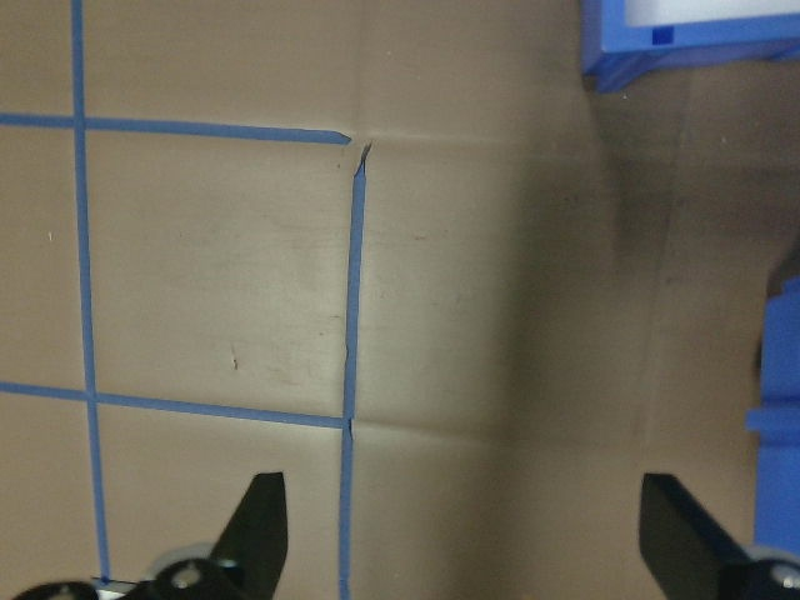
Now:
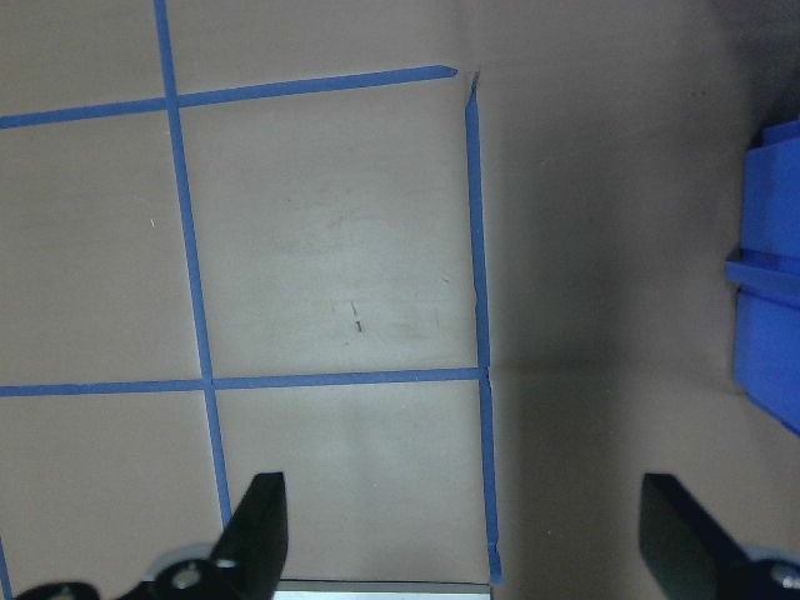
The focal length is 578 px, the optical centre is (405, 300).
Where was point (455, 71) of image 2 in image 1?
[349, 140]
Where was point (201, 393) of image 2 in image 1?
[84, 404]
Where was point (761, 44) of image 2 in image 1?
[636, 160]
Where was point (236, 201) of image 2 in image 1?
[131, 229]
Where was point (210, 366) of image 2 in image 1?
[94, 380]
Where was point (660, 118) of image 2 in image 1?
[534, 214]
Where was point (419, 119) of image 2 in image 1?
[311, 179]
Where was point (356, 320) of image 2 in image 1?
[234, 358]
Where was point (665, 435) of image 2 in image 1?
[506, 505]
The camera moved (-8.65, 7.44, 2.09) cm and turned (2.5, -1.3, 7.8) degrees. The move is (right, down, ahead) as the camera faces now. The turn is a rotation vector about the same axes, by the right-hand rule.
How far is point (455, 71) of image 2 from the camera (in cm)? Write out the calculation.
Match in image 1: (349, 140)
Lens distortion: small
Corrected for the turn = (349, 140) rotated by (-2.5, 1.3, -7.8) degrees = (343, 175)
Parallax in x = 343 - 455 = -112 px
Pixels from centre = 343 - 405 = -62 px
Depth = (focal length * move right - pixels from centre * move ahead) / parallax = (578 * (-8.65) - (-62) * 2.09) / (-112) = (-4999.7 - (-129.58)) / (-112) = -4870.12 / (-112) = 43.5 cm
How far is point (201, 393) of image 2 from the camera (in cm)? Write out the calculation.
Match in image 1: (84, 404)
Lens distortion: small
Corrected for the turn = (84, 404) rotated by (-2.5, 1.3, -7.8) degrees = (116, 471)
Parallax in x = 116 - 201 = -85 px
Pixels from centre = 116 - 405 = -289 px
Depth = (focal length * move right - pixels from centre * move ahead) / parallax = (578 * (-8.65) - (-289) * 2.09) / (-85) = (-4999.7 - (-604.01)) / (-85) = -4395.69 / (-85) = 51.7 cm
